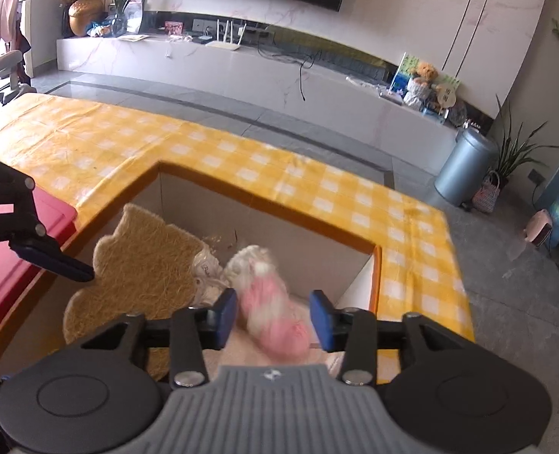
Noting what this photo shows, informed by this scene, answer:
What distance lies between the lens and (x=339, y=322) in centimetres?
10.2

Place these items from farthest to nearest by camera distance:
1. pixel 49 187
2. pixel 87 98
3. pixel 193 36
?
pixel 193 36
pixel 87 98
pixel 49 187

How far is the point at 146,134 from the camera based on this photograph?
0.448 m

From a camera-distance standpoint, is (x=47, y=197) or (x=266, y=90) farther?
(x=266, y=90)

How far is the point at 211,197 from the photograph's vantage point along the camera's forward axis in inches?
9.32

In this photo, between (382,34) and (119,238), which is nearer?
(119,238)

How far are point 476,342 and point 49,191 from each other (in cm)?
121.6

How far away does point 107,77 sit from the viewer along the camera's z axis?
5.193 ft

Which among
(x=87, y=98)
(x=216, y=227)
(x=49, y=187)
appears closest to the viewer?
(x=216, y=227)

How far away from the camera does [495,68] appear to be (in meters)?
1.145

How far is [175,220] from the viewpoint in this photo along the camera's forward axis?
273 millimetres

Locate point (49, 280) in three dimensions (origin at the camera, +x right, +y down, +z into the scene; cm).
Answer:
(-14.8, 3.4, 13.8)

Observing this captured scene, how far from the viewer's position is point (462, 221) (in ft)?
4.147

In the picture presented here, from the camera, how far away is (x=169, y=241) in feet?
0.620

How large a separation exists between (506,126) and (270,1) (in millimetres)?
1669

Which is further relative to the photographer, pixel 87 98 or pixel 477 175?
pixel 87 98

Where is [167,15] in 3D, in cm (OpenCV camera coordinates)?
(-78.6, -149.3, 149.7)

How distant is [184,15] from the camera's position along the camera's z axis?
1476 millimetres

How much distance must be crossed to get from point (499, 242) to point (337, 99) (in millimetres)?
1195

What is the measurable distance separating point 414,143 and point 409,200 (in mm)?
1160

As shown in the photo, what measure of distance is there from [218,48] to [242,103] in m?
0.368

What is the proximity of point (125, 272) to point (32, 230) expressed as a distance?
2.80 inches

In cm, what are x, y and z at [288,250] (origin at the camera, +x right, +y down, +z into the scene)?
(0.8, 2.1, 25.4)
